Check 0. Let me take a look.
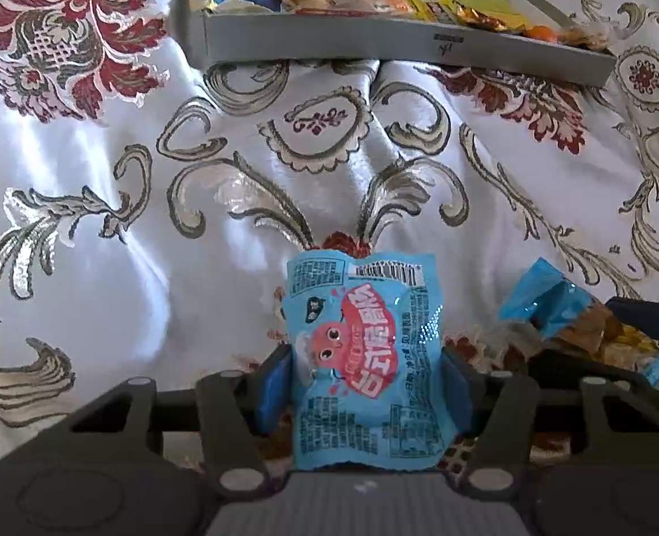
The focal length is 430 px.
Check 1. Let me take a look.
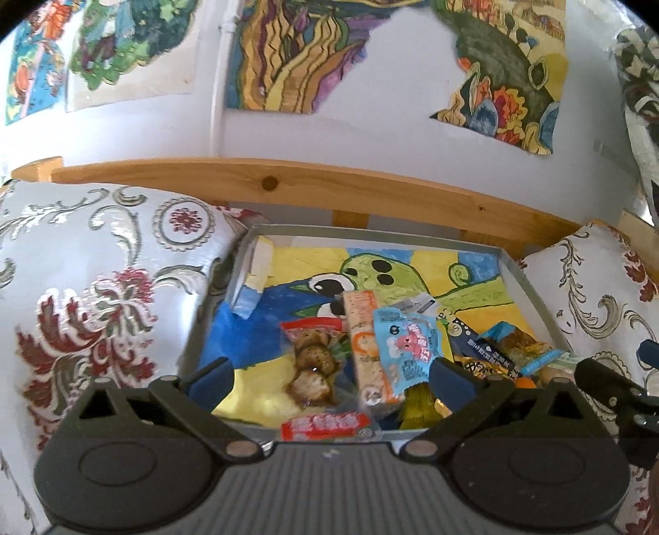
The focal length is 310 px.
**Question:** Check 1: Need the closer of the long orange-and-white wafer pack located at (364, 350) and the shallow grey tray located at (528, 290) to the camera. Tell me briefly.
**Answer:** The long orange-and-white wafer pack is in front.

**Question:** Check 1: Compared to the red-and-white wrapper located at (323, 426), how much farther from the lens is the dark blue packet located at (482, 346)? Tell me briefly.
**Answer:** Approximately 9 centimeters.

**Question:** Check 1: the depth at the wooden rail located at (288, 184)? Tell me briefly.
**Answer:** The wooden rail located at (288, 184) sits about 36 centimeters away.

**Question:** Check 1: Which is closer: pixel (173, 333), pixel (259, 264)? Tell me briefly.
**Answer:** I'd say pixel (173, 333).

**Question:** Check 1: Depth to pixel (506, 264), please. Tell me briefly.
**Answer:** About 38 centimeters from the camera.

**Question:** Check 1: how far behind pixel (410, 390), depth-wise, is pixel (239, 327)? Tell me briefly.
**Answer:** I'd say 5 centimeters.

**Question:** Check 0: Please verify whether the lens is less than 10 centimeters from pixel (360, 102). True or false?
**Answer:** false

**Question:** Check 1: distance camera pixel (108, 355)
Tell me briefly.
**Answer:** I'd estimate 19 centimeters.

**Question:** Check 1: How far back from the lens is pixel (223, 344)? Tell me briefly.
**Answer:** 23 centimeters from the camera.

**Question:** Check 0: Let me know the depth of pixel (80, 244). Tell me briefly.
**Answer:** Around 16 centimeters.

